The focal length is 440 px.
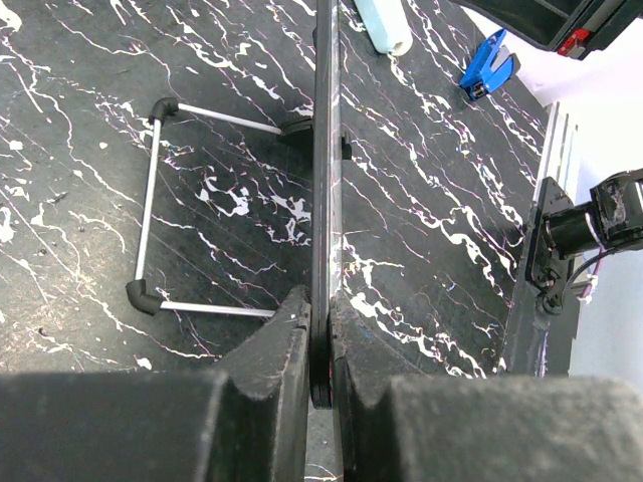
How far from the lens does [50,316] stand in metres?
0.245

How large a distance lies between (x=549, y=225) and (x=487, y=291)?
16.8cm

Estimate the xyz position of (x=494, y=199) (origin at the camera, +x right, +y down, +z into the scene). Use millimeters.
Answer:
(220, -53, 548)

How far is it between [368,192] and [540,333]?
0.285 m

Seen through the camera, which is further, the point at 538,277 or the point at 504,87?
the point at 504,87

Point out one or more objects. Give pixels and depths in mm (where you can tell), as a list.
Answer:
- wire stand (149, 200)
- pale cap (384, 26): 479 mm
- board (325, 152): 140 mm
- blue clip (488, 64): 590 mm

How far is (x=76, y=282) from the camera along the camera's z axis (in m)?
0.258

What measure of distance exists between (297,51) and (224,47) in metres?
0.081

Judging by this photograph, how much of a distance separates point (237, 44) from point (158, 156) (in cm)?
14.0

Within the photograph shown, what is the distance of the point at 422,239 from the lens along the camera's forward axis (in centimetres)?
44.5

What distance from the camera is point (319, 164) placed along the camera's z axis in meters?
0.139

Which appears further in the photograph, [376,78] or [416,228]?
[376,78]

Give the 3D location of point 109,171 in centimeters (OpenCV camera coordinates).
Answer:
(-14.0, -4.6, 28.7)

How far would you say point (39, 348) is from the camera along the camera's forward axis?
9.38 inches

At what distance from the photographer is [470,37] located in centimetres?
64.2

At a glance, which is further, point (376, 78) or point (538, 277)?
point (538, 277)

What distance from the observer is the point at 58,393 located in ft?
0.105

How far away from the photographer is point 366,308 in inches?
14.80
